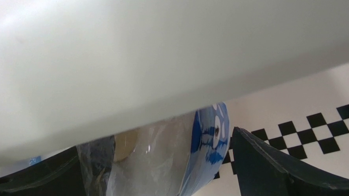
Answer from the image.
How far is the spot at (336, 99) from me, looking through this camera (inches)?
8.5 inches
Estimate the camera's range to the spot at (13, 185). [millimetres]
67 millimetres
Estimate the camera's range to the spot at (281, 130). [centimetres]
22.0 centimetres
